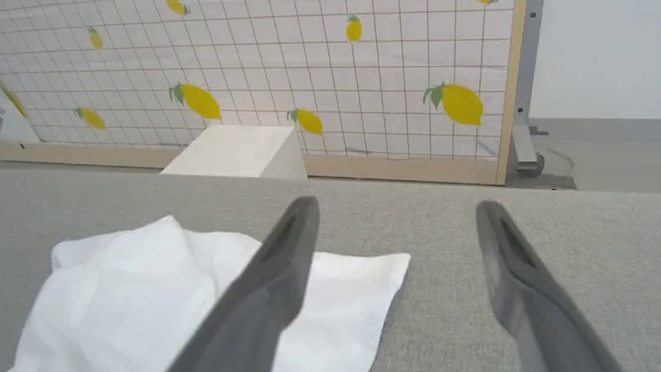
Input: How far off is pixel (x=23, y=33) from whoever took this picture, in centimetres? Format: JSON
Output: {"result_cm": 98.3}
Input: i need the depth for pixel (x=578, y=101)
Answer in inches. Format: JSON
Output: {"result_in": 33.8}
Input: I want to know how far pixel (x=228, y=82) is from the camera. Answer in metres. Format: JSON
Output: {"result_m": 0.900}
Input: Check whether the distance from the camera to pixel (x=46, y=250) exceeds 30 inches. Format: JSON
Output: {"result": false}
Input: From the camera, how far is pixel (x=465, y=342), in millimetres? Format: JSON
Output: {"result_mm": 212}
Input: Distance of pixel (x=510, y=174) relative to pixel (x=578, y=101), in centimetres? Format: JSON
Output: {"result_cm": 24.7}
